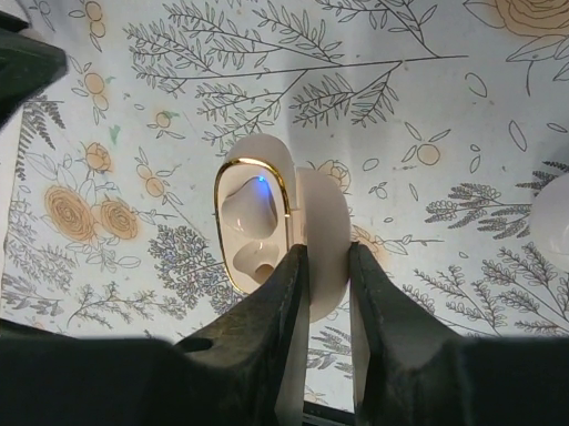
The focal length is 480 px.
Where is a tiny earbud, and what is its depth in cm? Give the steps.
Position in the image: (246, 210)
Opposite edges: (236, 191), (271, 234)
Span in the image = sqrt((271 - 236)^2 + (234 - 191)^2) = 55 px
Physical span: about 1.7 cm
Depth = focal length * physical span / span in the image = 480 * 1.7 / 55 = 14.8 cm
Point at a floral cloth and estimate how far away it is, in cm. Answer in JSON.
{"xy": [466, 60], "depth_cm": 17.5}
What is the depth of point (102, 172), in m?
0.272
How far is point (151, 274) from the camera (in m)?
0.296
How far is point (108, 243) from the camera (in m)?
0.299
